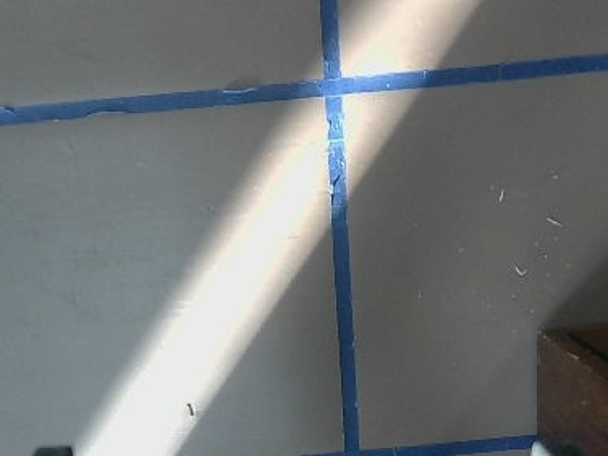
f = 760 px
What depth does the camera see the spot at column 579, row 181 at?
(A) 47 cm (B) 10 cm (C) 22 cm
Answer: A
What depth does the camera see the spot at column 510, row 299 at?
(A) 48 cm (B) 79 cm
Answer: A
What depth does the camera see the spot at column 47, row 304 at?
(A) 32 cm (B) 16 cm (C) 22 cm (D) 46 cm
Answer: D
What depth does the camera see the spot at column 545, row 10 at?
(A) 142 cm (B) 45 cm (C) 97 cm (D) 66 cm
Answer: B
